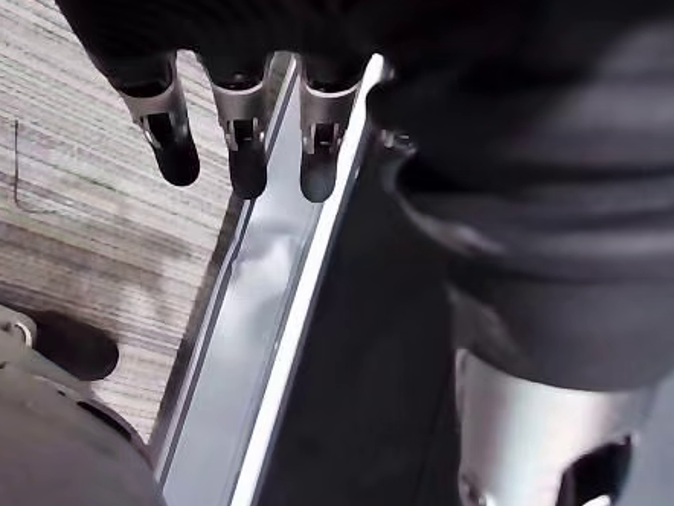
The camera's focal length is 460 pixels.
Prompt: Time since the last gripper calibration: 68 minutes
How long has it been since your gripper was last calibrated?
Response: It has been 68 minutes since my gripper was last calibrated.

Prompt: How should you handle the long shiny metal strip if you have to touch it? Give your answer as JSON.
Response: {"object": "long shiny metal strip", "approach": "move in slowly from above", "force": "light", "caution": "avoid scraping the smooth surface or catching fingers on its edges"}

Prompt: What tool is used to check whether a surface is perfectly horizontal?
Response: A spirit level

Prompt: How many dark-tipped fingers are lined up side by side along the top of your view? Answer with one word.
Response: Three

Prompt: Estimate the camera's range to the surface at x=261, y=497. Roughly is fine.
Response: The camera is 18 inches from the surface at x=261, y=497.

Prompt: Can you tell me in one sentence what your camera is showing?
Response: My camera shows dark robotic fingers with metallic joints above a shiny metal strip that runs between a streaky, light wood-look surface and a black area.

